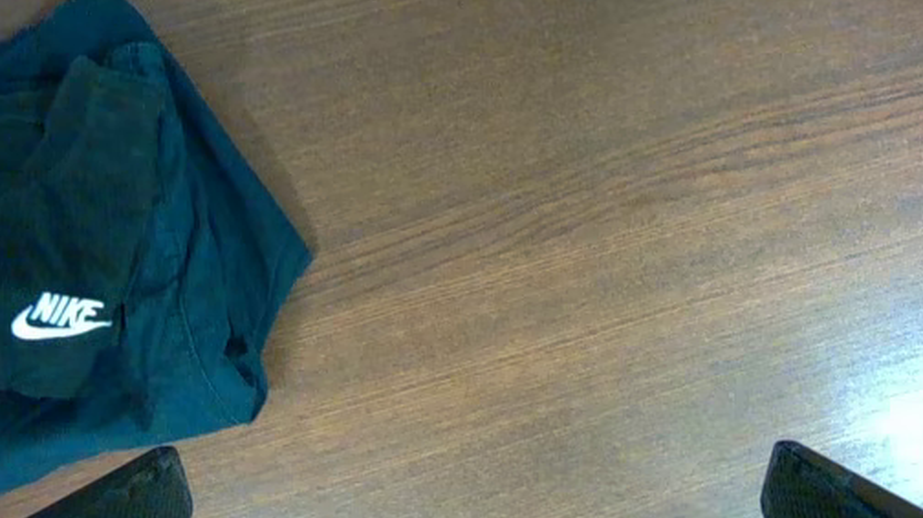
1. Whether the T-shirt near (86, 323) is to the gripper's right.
nope
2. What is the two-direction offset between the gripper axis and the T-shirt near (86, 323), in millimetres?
left: 196 mm / down: 82 mm
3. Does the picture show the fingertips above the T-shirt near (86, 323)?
nope
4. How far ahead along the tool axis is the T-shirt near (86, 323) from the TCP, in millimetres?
around 180 mm
